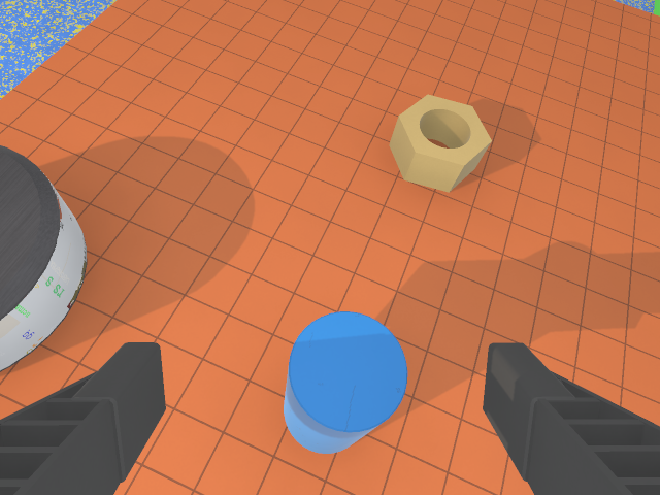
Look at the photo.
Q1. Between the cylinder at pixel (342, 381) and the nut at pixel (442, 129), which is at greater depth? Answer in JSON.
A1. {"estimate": "nut"}

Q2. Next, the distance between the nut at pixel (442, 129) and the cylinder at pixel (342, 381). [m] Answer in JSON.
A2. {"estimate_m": 0.155}

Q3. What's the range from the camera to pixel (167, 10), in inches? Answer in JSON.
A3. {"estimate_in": 10.2}

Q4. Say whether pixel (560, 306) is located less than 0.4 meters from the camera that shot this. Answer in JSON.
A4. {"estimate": true}

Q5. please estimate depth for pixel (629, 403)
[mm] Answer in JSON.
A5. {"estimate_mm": 177}

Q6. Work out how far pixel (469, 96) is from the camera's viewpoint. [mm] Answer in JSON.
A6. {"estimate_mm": 253}

